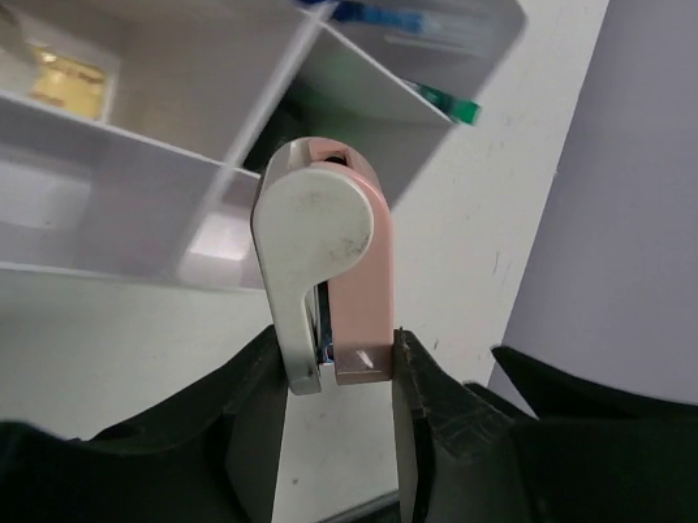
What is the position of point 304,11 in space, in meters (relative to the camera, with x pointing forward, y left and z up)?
(0.155, 0.013, 0.074)

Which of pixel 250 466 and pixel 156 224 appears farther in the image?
pixel 156 224

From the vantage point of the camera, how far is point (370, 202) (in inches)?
4.32

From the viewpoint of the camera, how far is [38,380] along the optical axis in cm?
23.6

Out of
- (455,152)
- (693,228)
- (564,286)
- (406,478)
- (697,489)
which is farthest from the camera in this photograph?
(564,286)

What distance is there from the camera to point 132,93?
0.717 feet

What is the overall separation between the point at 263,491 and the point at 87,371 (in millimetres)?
180

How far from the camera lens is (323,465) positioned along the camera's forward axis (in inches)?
16.84

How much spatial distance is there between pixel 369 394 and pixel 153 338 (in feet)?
0.748

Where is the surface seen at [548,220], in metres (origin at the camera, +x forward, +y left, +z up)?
(0.693, -0.273, 0.056)

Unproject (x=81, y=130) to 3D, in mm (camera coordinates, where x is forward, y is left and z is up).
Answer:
(148, 76, 37)

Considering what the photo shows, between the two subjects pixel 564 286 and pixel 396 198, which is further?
pixel 564 286

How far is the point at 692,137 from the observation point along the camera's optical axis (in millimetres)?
602

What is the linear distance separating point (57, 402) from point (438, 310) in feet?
1.138

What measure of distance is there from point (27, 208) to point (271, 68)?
12.6cm

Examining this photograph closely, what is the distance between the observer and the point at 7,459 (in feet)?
0.123

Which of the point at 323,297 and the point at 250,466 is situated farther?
the point at 323,297

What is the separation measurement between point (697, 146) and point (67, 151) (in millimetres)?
660

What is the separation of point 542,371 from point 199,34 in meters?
0.234

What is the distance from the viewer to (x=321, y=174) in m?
0.104

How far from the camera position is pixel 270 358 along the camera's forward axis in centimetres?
11.9

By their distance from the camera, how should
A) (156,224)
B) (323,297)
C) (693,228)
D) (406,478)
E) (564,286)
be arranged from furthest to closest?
(564,286), (693,228), (156,224), (323,297), (406,478)

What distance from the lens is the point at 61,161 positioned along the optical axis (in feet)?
0.718
